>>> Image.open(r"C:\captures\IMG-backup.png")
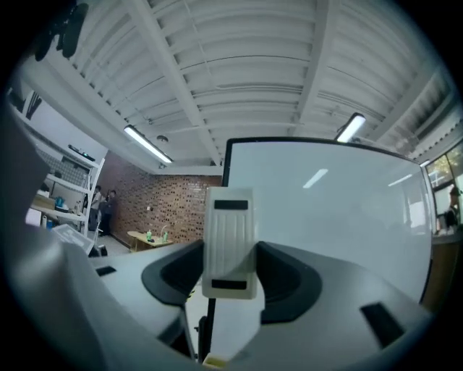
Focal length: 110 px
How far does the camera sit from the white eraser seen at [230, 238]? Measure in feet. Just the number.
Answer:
0.3
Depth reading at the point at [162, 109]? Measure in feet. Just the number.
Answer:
4.7
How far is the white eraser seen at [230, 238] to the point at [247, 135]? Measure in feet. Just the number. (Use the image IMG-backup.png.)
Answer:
6.9
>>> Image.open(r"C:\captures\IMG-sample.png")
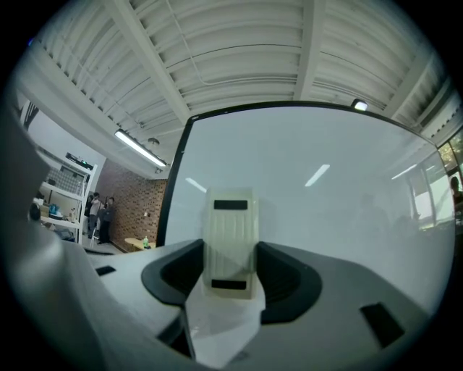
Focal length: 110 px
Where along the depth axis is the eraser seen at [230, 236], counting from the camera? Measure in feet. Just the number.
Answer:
0.3
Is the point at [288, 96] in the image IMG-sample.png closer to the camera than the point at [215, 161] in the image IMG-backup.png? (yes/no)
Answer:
yes
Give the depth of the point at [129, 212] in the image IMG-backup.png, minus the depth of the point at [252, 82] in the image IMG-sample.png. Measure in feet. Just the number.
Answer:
6.2
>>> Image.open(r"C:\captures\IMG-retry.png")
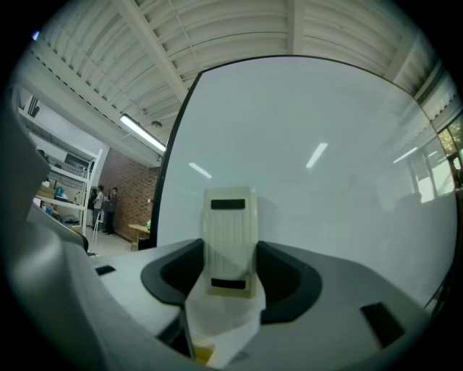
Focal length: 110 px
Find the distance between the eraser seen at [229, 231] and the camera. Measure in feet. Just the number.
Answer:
0.3
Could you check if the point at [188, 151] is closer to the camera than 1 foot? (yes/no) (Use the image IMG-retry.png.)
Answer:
yes
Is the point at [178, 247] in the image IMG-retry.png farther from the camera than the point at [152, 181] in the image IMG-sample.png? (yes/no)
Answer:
no
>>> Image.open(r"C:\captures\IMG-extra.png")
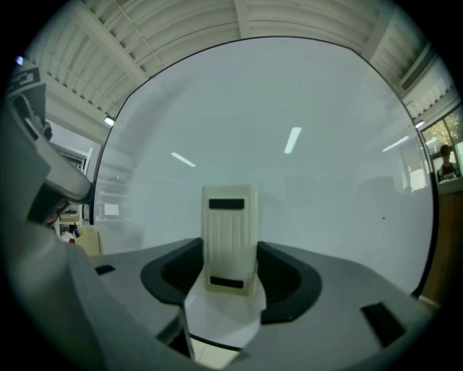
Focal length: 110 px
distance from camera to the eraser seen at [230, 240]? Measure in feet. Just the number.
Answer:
0.3
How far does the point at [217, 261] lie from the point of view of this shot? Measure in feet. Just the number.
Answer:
0.3
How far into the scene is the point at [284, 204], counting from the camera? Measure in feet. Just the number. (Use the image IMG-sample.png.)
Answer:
0.4
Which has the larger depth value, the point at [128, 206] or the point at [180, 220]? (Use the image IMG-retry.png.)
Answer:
point at [128, 206]
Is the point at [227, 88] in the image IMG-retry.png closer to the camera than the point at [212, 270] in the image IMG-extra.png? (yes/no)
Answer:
no
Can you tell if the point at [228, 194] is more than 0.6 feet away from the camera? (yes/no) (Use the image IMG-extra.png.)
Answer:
no
